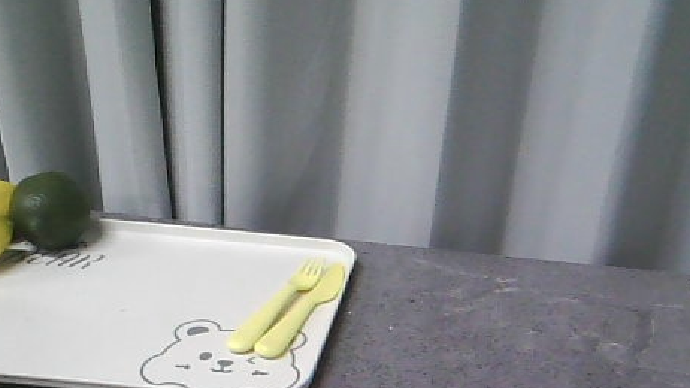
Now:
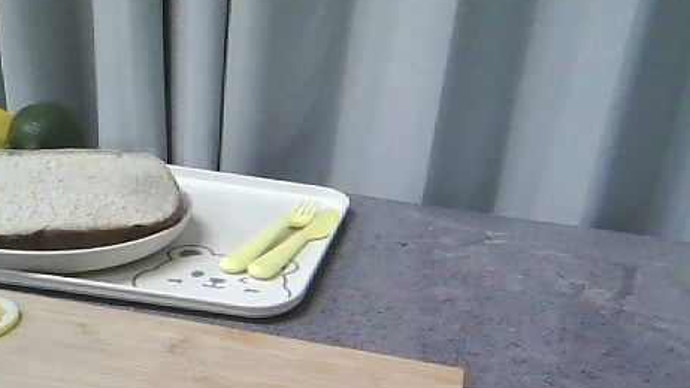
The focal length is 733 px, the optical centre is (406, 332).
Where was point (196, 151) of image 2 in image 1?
[199, 205]
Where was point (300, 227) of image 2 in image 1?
[308, 290]
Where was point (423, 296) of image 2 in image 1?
[433, 364]
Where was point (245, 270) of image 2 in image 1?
[253, 349]
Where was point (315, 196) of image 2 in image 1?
[321, 249]
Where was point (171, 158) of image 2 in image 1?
[174, 216]
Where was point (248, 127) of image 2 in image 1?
[250, 179]
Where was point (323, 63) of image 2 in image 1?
[322, 110]
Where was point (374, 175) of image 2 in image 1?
[379, 219]
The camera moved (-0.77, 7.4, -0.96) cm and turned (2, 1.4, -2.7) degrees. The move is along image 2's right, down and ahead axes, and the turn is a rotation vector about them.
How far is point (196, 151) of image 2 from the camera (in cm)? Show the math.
Same point in image 1: (199, 205)
Lens distortion: small
Corrected for the turn = (199, 205) rotated by (-2, -1.4, 2.7) degrees = (186, 220)
Shift in y = 220 - 151 = 69 px
Pixels from centre = 220 - 332 = -112 px
Depth = (focal length · move down - pixels from centre · move ahead) / shift = (733 · 7.4 - (-112) · (-0.96)) / 69 = (5424.2 - 107.52) / 69 = 5316.68 / 69 = 77.1 cm
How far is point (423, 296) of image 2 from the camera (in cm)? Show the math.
Same point in image 1: (433, 364)
Lens distortion: small
Corrected for the turn = (433, 364) rotated by (-2, -1.4, 2.7) degrees = (413, 390)
Shift in y = 390 - 296 = 94 px
Pixels from centre = 390 - 332 = 58 px
Depth = (focal length · move down - pixels from centre · move ahead) / shift = (733 · 7.4 - 58 · (-0.96)) / 94 = (5424.2 - (-55.68)) / 94 = 5479.88 / 94 = 58.3 cm
